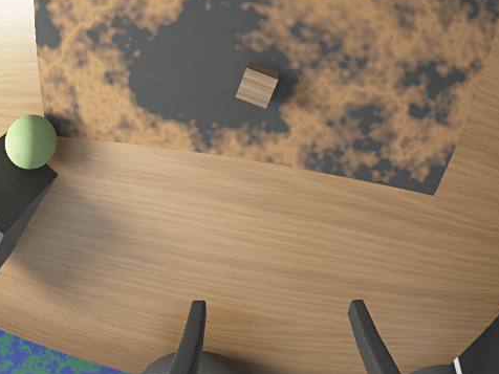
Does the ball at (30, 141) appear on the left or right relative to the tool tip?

left

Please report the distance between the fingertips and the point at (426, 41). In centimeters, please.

18.4 cm

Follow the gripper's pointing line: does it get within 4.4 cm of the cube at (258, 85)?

no

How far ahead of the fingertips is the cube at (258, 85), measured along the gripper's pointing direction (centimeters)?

9.0 cm

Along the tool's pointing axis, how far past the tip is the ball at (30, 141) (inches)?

3.7 in

